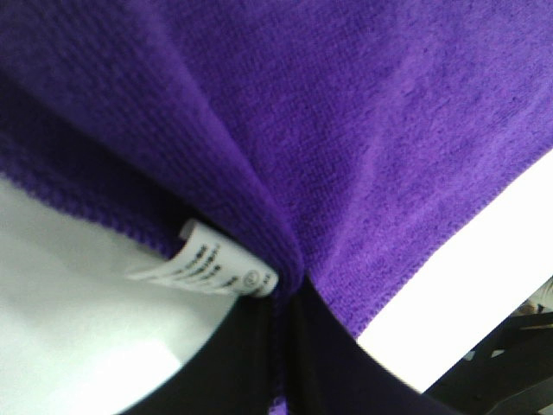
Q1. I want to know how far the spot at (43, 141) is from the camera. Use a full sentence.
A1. Measured from the camera, the spot at (43, 141) is 81 mm away.

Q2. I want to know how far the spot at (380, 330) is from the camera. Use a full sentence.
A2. Measured from the camera, the spot at (380, 330) is 172 mm away.

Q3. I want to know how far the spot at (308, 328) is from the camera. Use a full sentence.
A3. Measured from the camera, the spot at (308, 328) is 86 mm away.

